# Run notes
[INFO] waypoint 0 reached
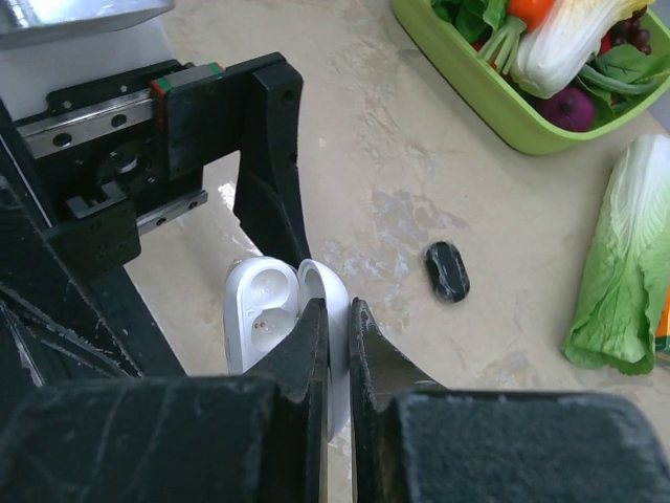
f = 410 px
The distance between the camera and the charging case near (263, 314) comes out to 5.7 inches.
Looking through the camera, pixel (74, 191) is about 6.7 inches away.
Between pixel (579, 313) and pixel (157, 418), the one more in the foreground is pixel (157, 418).
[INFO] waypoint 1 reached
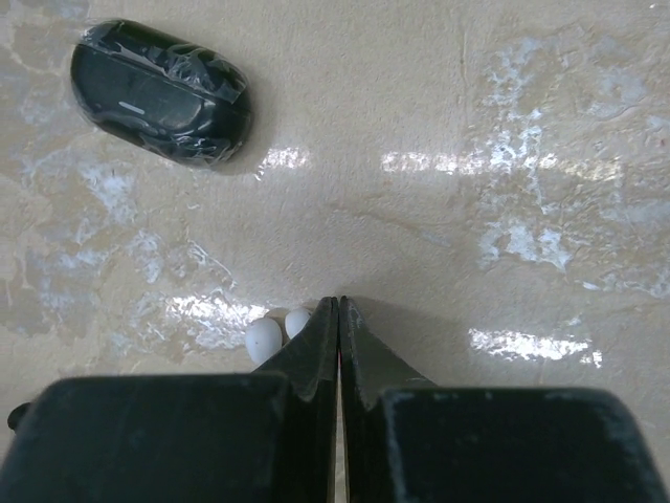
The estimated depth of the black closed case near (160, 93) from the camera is 5.2 inches.
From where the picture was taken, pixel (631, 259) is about 5.2 inches away.
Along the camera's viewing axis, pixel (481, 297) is 5.6 inches out.
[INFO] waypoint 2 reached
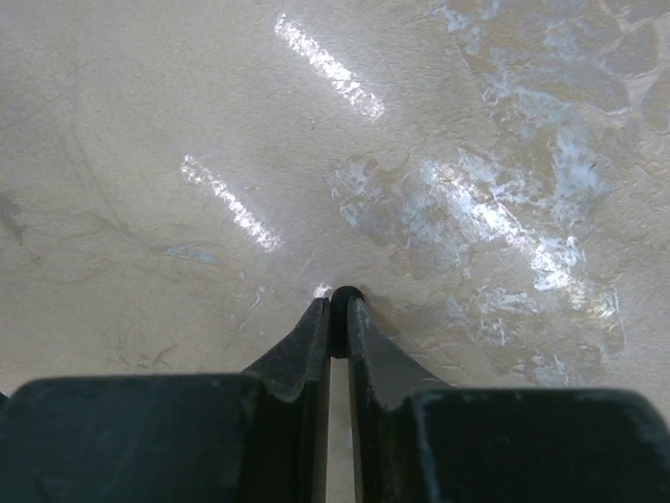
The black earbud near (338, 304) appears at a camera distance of 6.2 inches.
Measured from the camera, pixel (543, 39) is 5.6 inches away.
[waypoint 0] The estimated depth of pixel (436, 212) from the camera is 18.7 inches.
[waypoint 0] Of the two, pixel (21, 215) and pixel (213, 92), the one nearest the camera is pixel (21, 215).
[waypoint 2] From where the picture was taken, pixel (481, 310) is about 6.0 inches away.
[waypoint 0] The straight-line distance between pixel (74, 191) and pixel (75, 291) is 1.9 inches.
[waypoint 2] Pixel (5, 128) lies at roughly 7.1 inches from the camera.
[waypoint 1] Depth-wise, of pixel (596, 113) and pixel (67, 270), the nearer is pixel (596, 113).
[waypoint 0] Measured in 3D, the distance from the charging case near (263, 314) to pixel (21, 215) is 3.2 inches.
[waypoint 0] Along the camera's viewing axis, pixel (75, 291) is 5.8 inches out.
